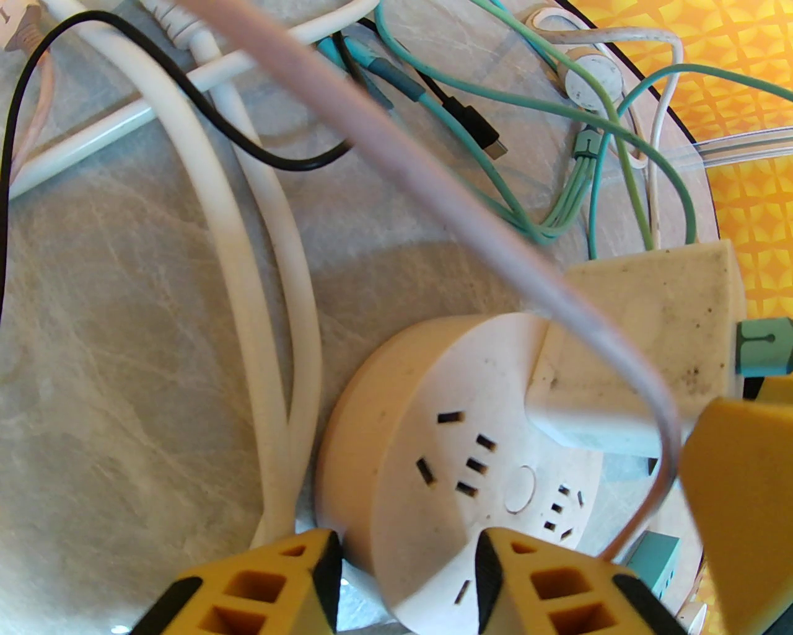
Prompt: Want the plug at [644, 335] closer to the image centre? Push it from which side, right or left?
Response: Right.

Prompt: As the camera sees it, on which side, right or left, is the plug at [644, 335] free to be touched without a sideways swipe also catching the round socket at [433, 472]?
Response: Right.

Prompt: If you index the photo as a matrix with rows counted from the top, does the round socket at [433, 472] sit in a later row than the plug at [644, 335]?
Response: Yes.

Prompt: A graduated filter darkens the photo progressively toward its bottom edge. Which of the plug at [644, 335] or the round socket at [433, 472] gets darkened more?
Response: The round socket.

